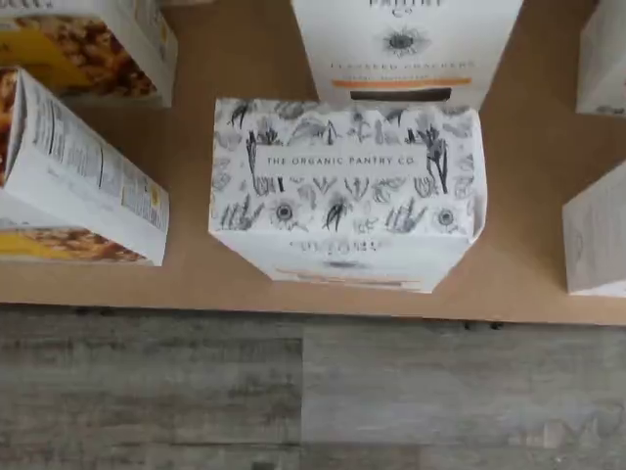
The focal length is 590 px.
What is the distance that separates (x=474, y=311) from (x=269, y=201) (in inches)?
8.77

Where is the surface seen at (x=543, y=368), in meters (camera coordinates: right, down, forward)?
(0.180, 0.100, 0.482)

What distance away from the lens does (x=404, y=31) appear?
1.100 feet

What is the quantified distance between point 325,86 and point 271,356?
0.757 ft

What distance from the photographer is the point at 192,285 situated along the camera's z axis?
1.469 feet

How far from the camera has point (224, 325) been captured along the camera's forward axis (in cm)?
51.4

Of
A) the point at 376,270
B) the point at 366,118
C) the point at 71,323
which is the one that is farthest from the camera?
the point at 71,323

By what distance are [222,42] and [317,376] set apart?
28.8cm

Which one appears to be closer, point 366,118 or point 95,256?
point 366,118

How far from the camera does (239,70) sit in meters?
0.480

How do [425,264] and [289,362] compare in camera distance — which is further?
[289,362]

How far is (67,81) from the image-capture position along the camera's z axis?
1.419ft

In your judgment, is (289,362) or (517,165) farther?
(289,362)

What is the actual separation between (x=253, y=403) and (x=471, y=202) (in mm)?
313

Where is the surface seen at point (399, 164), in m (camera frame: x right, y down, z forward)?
(0.034, -0.035, 0.256)

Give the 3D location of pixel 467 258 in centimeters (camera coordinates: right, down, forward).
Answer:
(10.7, 1.0, 43.4)

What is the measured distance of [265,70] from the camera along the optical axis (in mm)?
478

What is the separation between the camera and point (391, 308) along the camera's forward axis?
1.425ft

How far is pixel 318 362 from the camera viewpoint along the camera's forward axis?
1.641 ft

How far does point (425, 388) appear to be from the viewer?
19.21 inches

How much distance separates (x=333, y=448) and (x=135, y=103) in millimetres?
320

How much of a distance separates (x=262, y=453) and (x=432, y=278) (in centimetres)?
22.9

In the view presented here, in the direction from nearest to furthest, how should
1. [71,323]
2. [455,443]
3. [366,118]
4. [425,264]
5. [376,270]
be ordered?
[366,118], [425,264], [376,270], [455,443], [71,323]
